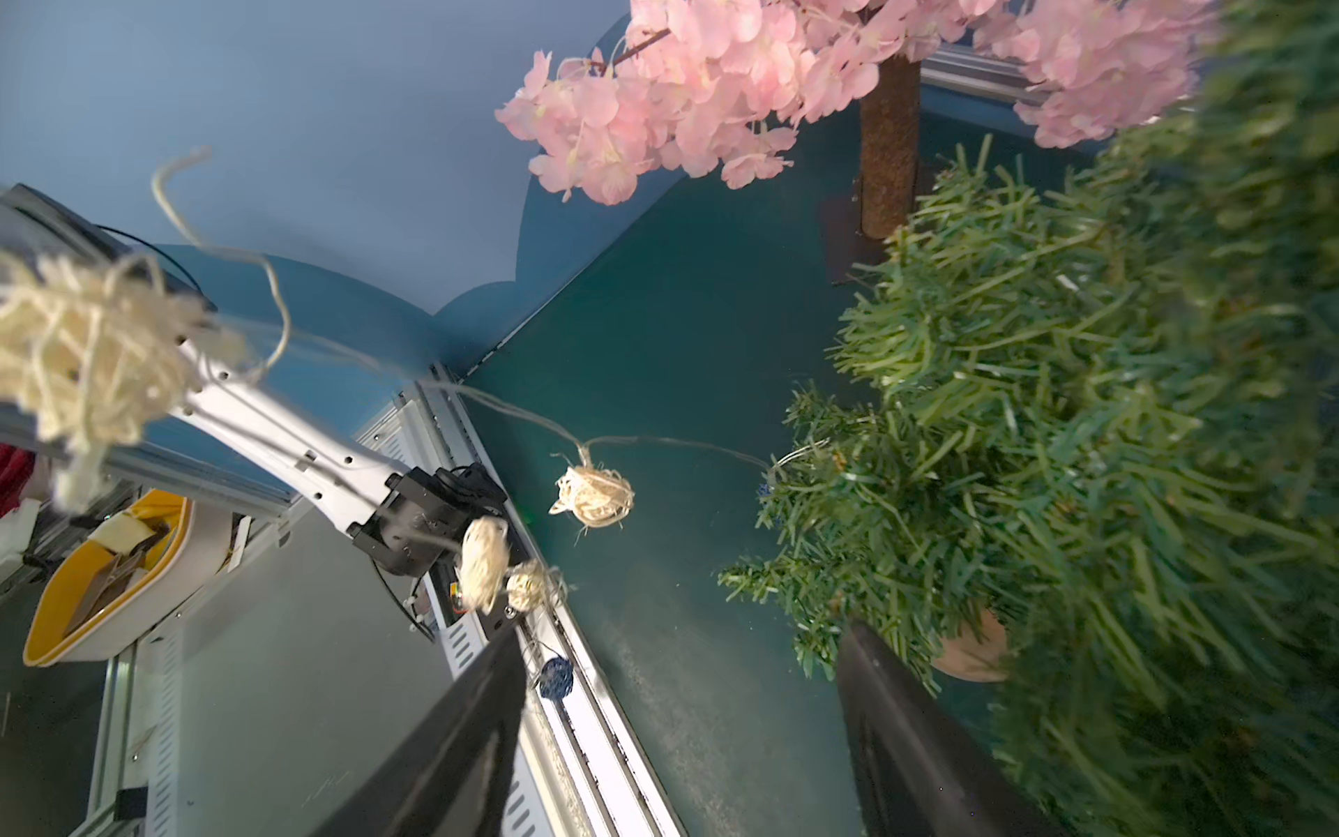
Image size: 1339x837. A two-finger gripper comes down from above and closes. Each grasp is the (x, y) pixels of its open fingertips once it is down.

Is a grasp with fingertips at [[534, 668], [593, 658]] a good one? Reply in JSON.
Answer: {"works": true}

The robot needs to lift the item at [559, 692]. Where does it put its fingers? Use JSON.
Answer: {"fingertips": [[561, 635], [563, 723]]}

